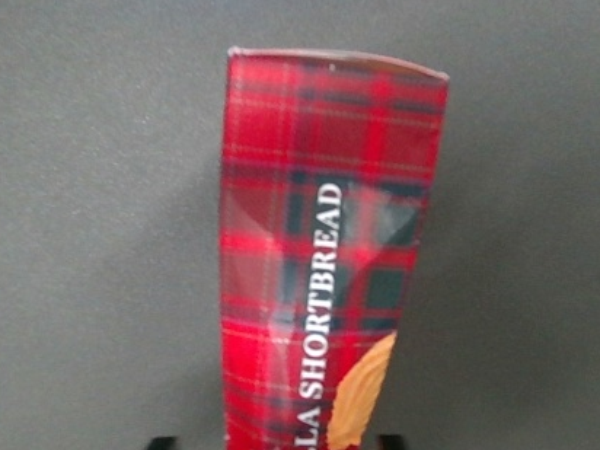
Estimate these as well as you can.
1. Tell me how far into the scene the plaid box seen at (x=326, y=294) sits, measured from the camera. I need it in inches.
4.3
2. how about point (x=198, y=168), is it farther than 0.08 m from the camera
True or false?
True
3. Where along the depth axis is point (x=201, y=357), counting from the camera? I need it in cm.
21.0
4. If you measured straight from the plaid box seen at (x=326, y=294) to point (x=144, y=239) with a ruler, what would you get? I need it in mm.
112
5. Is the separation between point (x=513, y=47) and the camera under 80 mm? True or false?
False
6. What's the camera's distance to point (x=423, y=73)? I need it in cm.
10.5
